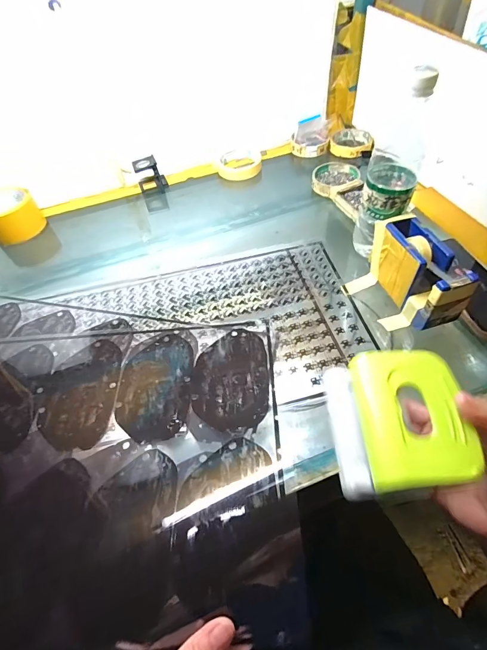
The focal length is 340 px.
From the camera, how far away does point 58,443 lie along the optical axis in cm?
37.4

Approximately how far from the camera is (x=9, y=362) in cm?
45.1

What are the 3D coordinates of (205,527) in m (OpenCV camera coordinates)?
(-0.031, 0.166, 0.281)

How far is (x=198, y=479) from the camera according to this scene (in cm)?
31.2

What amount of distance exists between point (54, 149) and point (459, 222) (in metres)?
0.833

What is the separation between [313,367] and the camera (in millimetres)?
403

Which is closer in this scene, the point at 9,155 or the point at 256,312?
the point at 256,312

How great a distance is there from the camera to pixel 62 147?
0.771m

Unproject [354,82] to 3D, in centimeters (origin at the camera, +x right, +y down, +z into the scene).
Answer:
(23.1, -50.7, 71.6)

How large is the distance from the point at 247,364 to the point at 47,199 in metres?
0.676

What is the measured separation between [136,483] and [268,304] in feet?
0.877

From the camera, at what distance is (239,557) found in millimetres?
268

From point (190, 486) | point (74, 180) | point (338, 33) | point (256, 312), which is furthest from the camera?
point (74, 180)

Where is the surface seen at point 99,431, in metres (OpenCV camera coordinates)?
(-0.158, 0.118, 0.378)

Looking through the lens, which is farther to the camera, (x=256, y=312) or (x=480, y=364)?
(x=480, y=364)

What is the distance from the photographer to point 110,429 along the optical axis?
378mm

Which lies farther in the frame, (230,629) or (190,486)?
(190,486)

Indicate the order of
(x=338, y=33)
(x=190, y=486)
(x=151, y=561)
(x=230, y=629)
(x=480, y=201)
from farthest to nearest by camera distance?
(x=338, y=33) → (x=480, y=201) → (x=190, y=486) → (x=151, y=561) → (x=230, y=629)

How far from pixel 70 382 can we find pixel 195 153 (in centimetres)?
69.1

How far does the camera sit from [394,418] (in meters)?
0.246

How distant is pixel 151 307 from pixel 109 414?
0.531ft

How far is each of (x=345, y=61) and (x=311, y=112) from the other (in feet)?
0.357

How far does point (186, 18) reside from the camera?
72.9 cm
